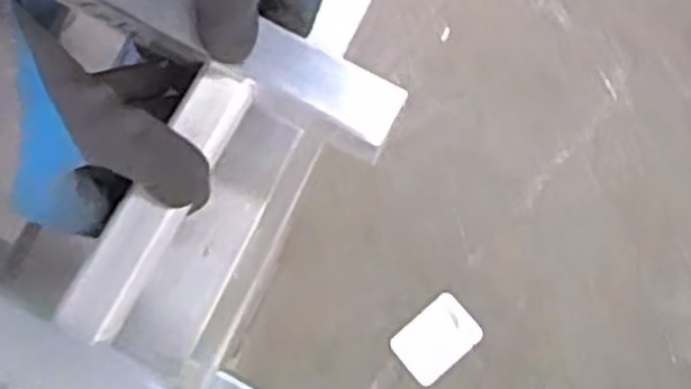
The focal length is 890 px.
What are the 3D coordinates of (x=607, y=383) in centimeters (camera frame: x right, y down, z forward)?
(31.2, 22.5, 108.0)

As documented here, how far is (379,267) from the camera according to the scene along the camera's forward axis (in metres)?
1.099

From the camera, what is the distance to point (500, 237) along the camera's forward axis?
1084mm

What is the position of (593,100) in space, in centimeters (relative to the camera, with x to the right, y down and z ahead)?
(31.1, -11.8, 111.3)

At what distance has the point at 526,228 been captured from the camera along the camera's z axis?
3.559ft

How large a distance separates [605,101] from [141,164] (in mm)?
852

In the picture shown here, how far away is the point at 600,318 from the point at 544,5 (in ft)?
1.300

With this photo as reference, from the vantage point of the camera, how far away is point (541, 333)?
1.079 m

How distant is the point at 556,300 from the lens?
3.554 ft

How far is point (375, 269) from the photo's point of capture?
43.24 inches

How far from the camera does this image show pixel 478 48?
110.8 cm

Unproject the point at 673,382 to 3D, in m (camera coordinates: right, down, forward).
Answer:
(0.390, 0.223, 1.078)

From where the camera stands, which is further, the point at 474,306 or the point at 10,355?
the point at 474,306

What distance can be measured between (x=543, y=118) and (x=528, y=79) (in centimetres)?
5.3

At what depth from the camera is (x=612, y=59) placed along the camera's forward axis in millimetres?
1122

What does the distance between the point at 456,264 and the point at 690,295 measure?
0.283 metres

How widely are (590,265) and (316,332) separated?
340 millimetres

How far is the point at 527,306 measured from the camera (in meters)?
1.082

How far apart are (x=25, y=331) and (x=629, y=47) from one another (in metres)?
0.927

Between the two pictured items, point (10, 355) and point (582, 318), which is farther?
point (582, 318)

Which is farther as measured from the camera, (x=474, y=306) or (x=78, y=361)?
(x=474, y=306)
